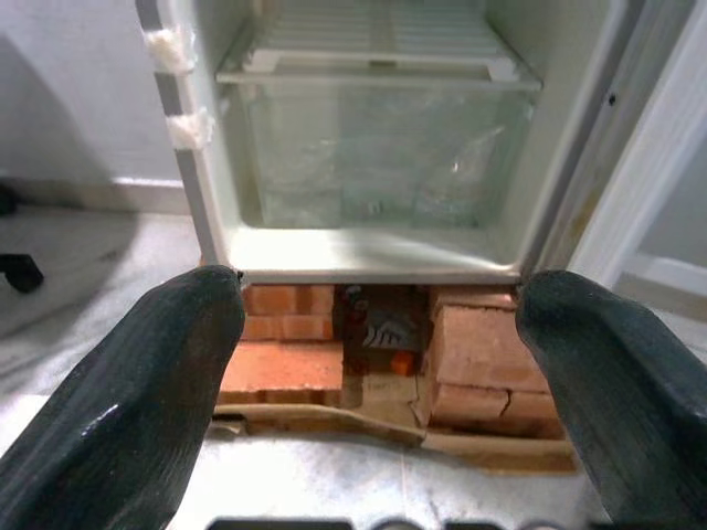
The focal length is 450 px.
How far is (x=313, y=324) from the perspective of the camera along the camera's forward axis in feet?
2.43

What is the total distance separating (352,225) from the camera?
0.70m

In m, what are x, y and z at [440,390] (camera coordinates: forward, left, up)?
(0.649, -0.123, -0.179)

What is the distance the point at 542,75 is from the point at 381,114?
0.659 ft

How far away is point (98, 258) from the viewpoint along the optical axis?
3.217 ft

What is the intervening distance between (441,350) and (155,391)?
59.5 centimetres

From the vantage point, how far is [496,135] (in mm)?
593

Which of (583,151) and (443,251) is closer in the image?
(583,151)

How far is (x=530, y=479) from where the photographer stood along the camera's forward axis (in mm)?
688

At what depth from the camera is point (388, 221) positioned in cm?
69.7

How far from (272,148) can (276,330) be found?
303 millimetres

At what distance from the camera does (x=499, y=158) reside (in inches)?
24.42

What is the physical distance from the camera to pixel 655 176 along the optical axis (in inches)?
14.88

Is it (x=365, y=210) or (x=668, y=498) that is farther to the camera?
(x=365, y=210)

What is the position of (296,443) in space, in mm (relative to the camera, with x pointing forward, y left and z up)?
(714, 93, -281)

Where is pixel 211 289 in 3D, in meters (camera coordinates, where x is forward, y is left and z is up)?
(0.082, 0.026, -0.004)

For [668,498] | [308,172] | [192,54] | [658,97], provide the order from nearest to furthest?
[668,498] < [658,97] < [192,54] < [308,172]

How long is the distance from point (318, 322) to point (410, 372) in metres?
0.20

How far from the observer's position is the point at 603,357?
72mm

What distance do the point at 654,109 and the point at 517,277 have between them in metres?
0.31

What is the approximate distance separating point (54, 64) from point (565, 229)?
3.227ft

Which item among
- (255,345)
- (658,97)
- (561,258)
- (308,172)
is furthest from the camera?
(255,345)
